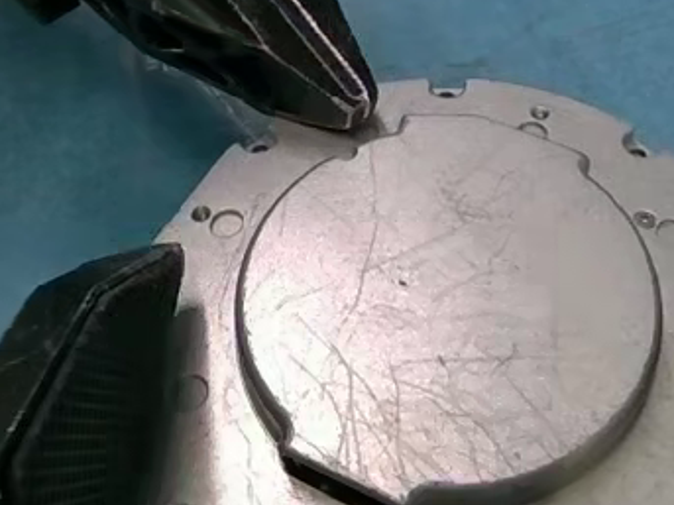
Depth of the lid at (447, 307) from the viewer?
9.3 cm
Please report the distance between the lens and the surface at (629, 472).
8.5 cm
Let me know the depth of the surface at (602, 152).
11.1 cm
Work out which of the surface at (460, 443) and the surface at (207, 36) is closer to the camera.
The surface at (460, 443)
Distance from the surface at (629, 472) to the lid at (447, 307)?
2.7 cm
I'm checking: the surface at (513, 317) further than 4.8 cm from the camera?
Yes
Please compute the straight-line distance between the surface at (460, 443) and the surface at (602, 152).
5.1 cm
